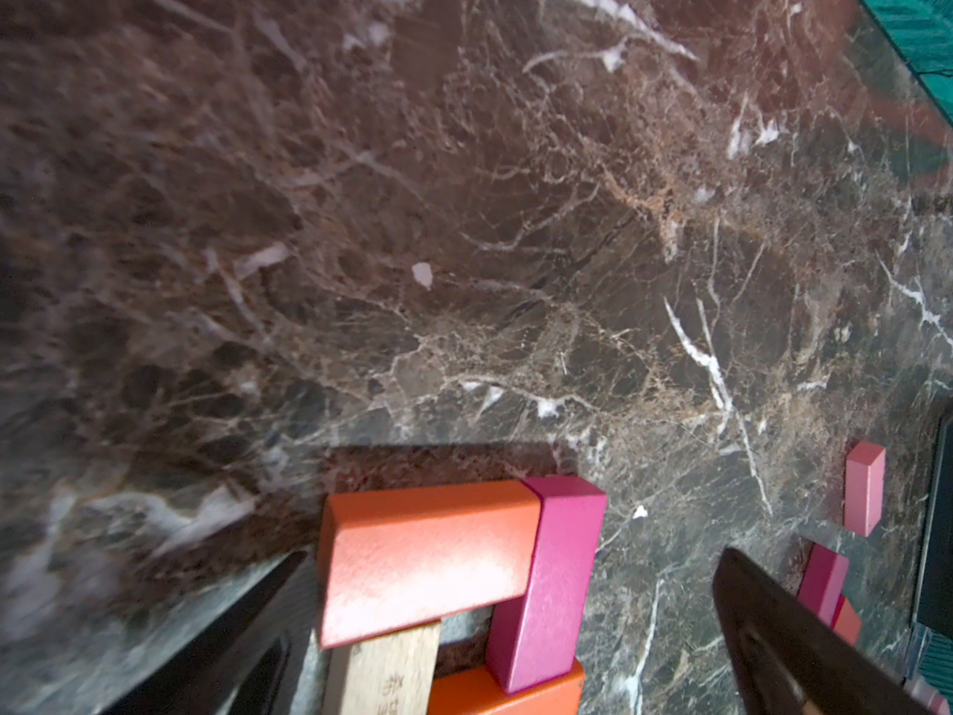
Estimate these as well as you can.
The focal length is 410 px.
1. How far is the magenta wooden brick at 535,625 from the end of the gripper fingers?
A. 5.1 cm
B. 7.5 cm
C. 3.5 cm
A
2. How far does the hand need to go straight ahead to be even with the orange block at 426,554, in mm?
9 mm
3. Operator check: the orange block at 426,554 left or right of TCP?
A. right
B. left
B
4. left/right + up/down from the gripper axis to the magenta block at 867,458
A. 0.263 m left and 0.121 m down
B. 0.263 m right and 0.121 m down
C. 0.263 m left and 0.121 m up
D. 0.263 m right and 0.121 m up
B
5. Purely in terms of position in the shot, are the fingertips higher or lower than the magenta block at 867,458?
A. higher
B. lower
B
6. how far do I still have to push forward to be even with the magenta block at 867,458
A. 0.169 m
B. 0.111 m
A
